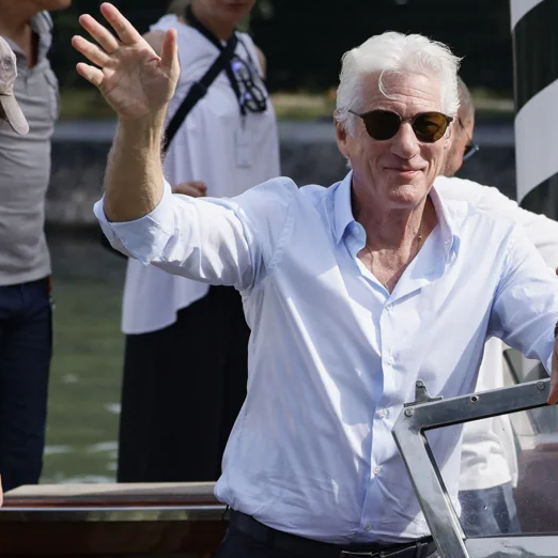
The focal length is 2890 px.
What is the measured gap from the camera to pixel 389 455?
15.8ft

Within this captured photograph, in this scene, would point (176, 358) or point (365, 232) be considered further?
point (176, 358)

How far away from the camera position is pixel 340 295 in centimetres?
487

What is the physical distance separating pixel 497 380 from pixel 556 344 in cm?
116

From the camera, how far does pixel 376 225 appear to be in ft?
16.6

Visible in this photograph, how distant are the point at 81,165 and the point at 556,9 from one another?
2041cm

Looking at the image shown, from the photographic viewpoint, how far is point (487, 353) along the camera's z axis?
221 inches

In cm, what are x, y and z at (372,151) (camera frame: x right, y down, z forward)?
(16, -22, 492)

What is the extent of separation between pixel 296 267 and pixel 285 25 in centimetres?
3373

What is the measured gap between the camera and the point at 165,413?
851 cm

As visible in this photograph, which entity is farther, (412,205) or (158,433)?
(158,433)

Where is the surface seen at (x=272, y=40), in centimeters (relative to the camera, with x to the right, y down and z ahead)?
(-9, -317, 3836)

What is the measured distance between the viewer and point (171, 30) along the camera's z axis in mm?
4329

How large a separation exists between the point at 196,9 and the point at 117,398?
714cm

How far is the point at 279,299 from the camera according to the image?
493 centimetres

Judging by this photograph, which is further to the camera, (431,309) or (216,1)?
(216,1)

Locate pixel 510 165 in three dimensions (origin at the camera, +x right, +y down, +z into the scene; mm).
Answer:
(2205, -1085, 27563)

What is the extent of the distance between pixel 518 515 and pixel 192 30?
421cm

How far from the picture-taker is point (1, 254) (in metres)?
8.05

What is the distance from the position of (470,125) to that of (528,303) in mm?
1962

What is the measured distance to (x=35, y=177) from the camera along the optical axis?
26.9 feet
